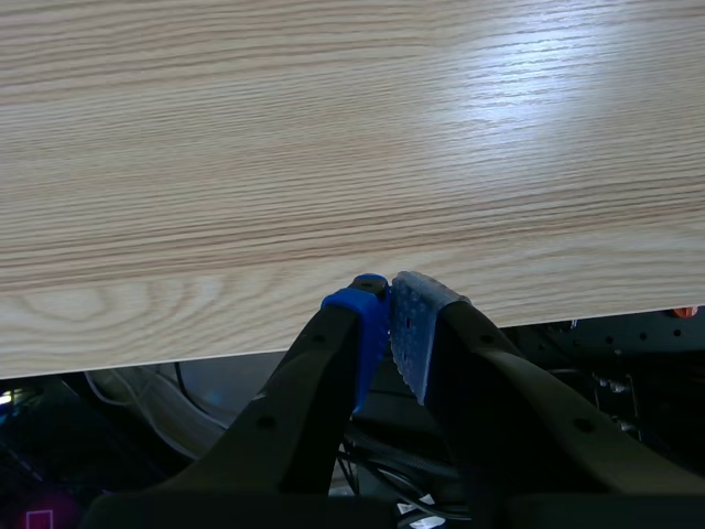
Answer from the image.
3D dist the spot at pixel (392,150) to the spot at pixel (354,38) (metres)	0.054
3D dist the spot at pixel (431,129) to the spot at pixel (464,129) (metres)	0.014
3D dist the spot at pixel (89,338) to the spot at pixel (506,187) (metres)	0.188
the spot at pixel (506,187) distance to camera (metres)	0.181
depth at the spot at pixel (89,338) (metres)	0.184
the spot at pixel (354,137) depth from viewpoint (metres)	0.186
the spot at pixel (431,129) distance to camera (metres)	0.184
